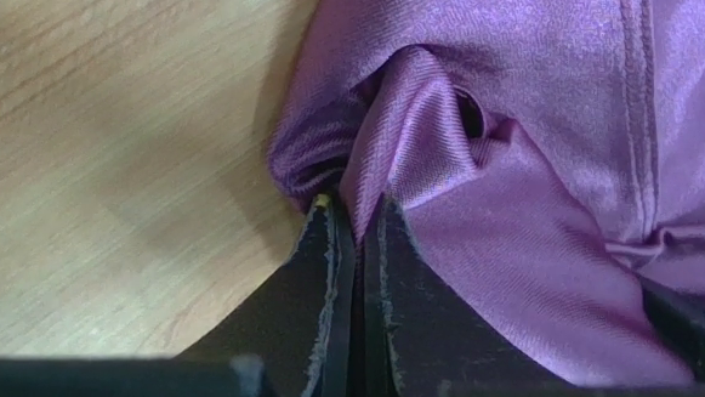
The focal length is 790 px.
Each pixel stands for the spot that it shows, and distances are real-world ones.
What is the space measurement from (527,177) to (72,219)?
0.095m

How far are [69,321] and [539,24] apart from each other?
105 millimetres

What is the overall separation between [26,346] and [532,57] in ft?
0.363

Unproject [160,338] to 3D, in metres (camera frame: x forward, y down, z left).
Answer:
(0.154, 0.026, 0.037)

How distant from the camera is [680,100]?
0.195 m

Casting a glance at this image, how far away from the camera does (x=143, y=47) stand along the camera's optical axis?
0.121 metres

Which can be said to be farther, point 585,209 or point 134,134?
point 585,209

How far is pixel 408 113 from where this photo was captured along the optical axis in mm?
144

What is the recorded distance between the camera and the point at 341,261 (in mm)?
109

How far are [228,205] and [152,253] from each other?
1.6 cm

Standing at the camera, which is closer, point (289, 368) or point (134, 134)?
point (289, 368)

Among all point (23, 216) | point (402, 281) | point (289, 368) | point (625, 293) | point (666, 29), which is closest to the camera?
point (289, 368)

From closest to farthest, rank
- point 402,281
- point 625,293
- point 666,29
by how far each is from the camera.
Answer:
point 402,281 → point 666,29 → point 625,293

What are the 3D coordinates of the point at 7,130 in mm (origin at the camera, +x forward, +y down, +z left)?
(117, -10, 51)

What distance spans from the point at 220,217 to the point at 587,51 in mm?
86

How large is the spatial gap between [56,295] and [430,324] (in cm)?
7.7

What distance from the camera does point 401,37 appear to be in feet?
0.461

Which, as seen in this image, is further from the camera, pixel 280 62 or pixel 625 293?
pixel 625 293

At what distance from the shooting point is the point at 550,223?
0.596ft

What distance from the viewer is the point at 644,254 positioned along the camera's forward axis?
0.213 metres

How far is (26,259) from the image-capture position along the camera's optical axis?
0.130 m

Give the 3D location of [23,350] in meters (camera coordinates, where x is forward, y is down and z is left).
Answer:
(0.139, 0.026, 0.057)

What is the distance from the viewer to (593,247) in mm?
195
